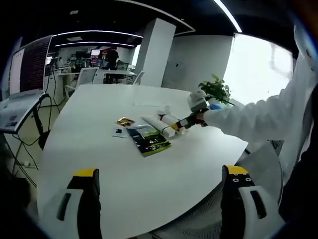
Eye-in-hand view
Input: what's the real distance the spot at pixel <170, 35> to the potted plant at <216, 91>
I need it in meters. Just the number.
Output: 2.753
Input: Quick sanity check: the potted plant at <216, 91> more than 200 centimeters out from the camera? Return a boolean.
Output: false
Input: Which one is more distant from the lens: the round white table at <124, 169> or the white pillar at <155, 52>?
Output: white pillar
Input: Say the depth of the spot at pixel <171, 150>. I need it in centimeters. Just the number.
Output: 35.1
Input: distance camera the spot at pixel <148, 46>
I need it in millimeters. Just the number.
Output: 2466
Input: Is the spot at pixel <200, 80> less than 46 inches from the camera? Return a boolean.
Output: false
